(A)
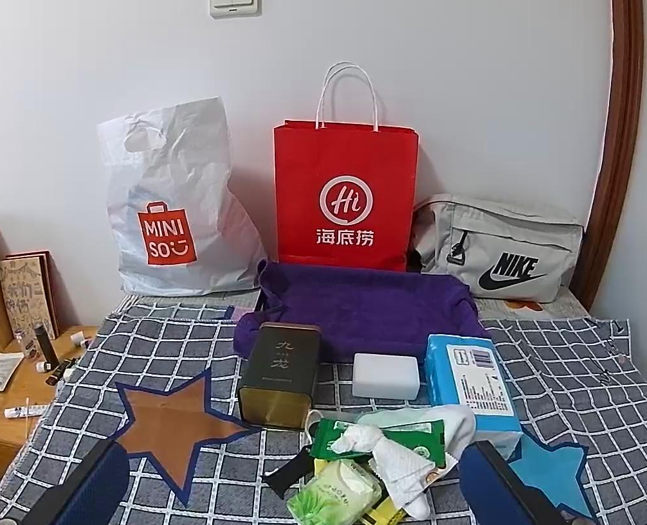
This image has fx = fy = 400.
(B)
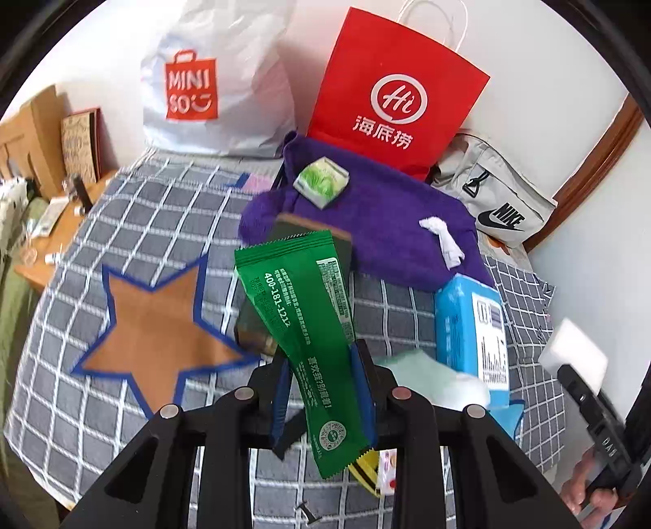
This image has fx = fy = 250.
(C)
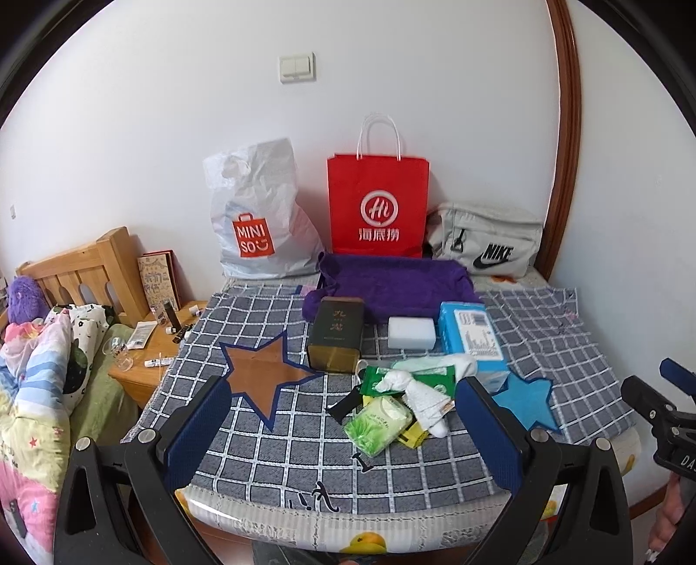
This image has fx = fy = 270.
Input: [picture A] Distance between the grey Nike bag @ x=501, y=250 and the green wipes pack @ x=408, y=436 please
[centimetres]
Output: Close to 44.3 centimeters.
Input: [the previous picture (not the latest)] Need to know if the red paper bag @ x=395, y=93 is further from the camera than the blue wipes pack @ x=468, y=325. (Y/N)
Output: Y
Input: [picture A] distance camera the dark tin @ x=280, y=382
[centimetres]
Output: Around 39.3 centimeters.
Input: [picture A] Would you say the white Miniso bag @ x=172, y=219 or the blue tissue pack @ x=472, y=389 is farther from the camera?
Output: The white Miniso bag is deeper.
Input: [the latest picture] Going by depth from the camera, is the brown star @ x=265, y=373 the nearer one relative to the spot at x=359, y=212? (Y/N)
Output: Y
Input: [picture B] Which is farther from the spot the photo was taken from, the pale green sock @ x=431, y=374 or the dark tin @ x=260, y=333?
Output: That's the pale green sock.
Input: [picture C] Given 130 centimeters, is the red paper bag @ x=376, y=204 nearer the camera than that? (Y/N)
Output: Y
